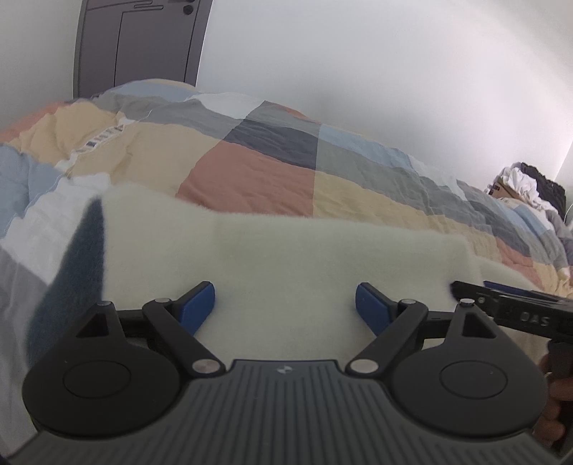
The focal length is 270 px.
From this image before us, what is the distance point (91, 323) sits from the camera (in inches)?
2.85

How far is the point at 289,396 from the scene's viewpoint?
0.050m

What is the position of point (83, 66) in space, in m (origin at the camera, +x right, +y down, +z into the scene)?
(-1.281, -1.007, 1.082)

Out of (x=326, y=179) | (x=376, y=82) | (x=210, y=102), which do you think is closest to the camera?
(x=326, y=179)

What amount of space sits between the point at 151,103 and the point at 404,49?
976 mm

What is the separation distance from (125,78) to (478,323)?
1665 mm

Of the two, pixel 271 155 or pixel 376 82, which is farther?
pixel 376 82

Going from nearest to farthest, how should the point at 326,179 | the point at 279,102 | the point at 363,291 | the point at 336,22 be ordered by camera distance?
1. the point at 363,291
2. the point at 326,179
3. the point at 336,22
4. the point at 279,102

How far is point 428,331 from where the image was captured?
0.087 m

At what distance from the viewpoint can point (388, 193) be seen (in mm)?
453

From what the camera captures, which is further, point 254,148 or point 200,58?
point 200,58

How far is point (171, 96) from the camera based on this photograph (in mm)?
573

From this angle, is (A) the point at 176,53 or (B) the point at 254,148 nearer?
(B) the point at 254,148

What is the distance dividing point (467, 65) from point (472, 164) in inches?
19.40

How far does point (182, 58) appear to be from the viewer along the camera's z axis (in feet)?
3.397

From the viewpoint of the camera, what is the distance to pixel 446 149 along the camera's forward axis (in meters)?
1.065

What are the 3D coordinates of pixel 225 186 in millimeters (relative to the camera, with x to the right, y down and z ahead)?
(-78, -50, 334)

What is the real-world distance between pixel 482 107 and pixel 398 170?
0.861 m

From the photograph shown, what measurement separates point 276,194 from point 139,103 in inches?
16.90

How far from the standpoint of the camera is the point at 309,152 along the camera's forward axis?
1.619 feet

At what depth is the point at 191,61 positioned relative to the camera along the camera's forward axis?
103.9 centimetres

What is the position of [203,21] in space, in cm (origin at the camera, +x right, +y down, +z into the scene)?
(-37.9, -93.0, 91.2)

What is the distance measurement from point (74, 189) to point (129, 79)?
1.313 m
